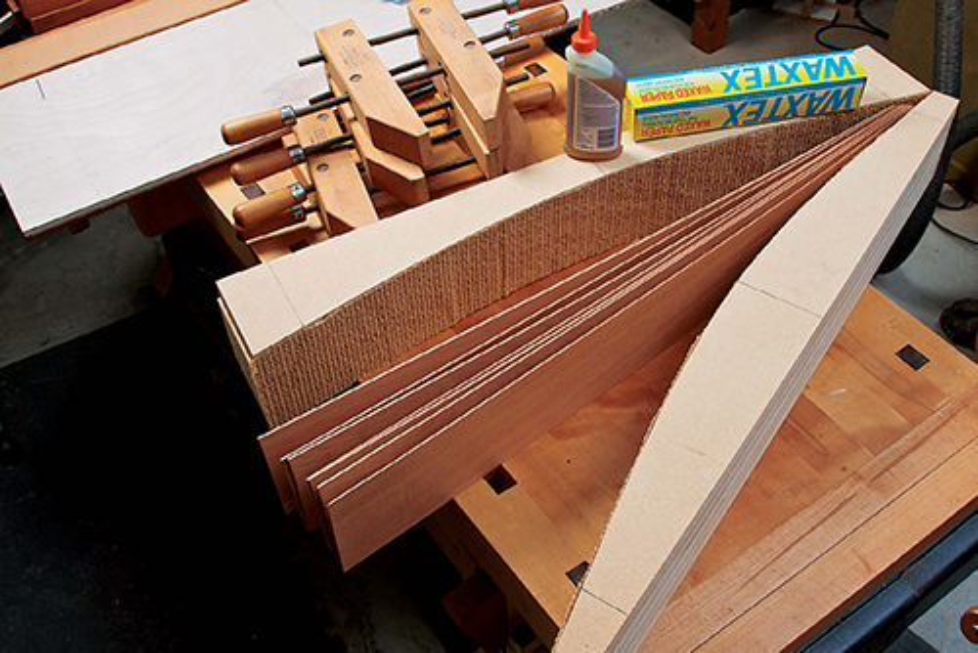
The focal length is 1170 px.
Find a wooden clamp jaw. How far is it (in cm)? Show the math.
Pixel: (372, 92)
Edge pixels: (325, 28), (425, 165)
Span in pixels = √((425 - 325)² + (165 - 28)²) = 170 px
Actual span ≈ 21.4 cm
Depth = focal length · actual span / span in pixels = 1170 · 21.4 / 170 = 147.3 cm
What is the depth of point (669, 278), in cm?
133.1
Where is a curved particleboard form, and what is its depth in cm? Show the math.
Pixel: (489, 249)
Edge pixels: (237, 348), (906, 79)
Span in pixels = √((906 - 237)² + (348 - 79)²) = 721 px
Actual span ≈ 85.3 cm
Depth = focal length · actual span / span in pixels = 1170 · 85.3 / 721 = 138.4 cm
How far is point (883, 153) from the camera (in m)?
1.440
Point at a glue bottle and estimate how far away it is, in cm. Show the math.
Pixel: (593, 98)
Edge pixels: (585, 10), (597, 159)
Span in pixels = √((597 - 585)² + (159 - 10)²) = 149 px
Actual span ≈ 17.6 cm
Depth = focal length · actual span / span in pixels = 1170 · 17.6 / 149 = 138.2 cm
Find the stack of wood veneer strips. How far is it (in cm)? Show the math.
Pixel: (531, 362)
Edge pixels: (290, 509), (906, 110)
Span in pixels = √((906 - 290)² + (509 - 110)²) = 734 px
Actual span ≈ 81.9 cm
Depth = focal length · actual span / span in pixels = 1170 · 81.9 / 734 = 130.5 cm
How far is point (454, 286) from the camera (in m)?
1.409
